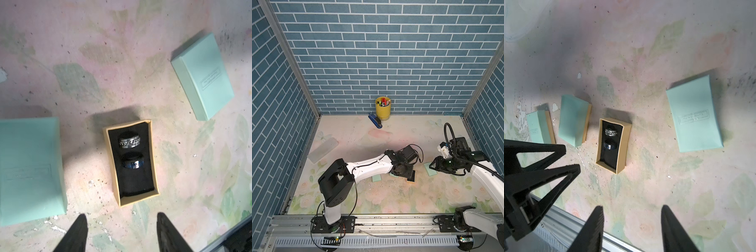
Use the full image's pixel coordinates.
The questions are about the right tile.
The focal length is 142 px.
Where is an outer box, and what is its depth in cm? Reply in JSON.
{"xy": [539, 127], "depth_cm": 31.2}
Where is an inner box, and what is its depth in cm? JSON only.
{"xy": [622, 148], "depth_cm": 23.3}
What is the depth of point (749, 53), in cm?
15.4
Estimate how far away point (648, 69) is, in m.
0.209
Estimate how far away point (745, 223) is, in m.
0.179
